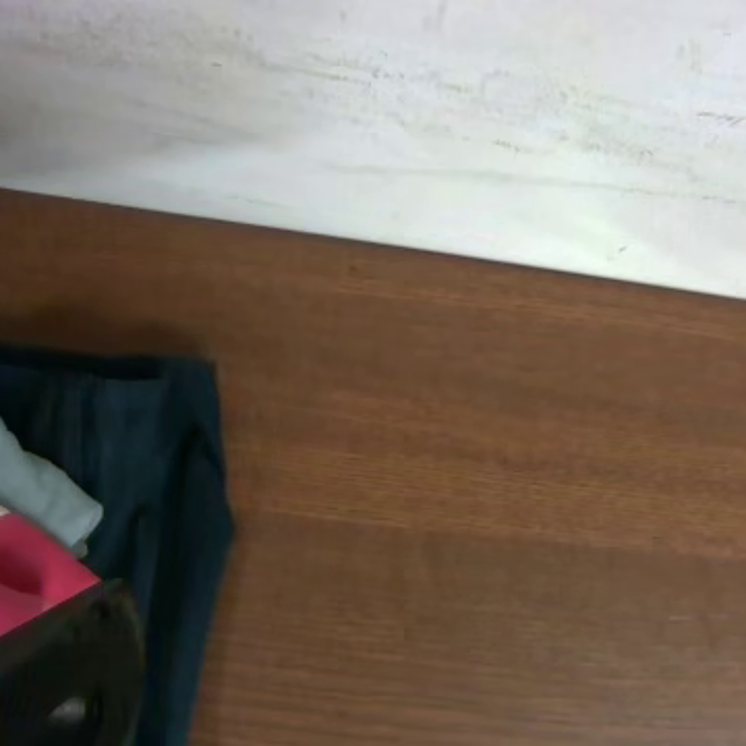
Give me the side offset to the navy garment near <119, 415>, measured from the fingertips. In centimeters, please. Roughly is fine.
=> left 15 centimetres
Along the gripper's pointing direction, how far is the fingertip plane from the navy garment near <119, 415>? In centimeters, please. Roughly is fine.
=> 18 centimetres
